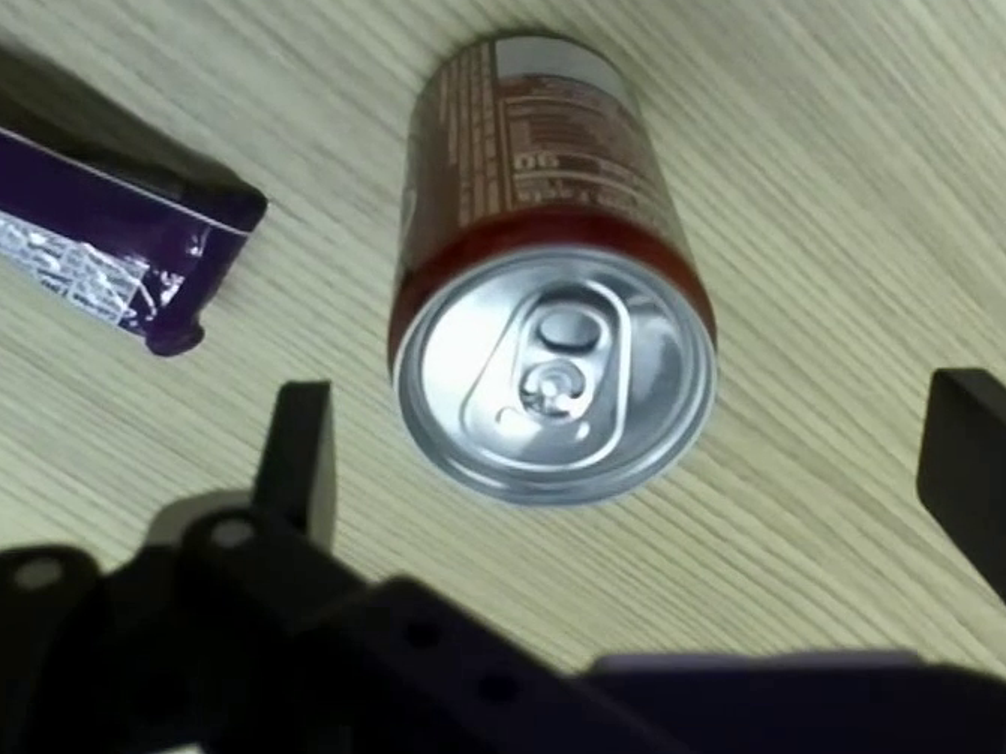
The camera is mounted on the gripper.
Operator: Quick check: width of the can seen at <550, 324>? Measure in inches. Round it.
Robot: roughly 2 inches
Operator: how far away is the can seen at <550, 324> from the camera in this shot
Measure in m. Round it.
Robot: roughly 0.18 metres
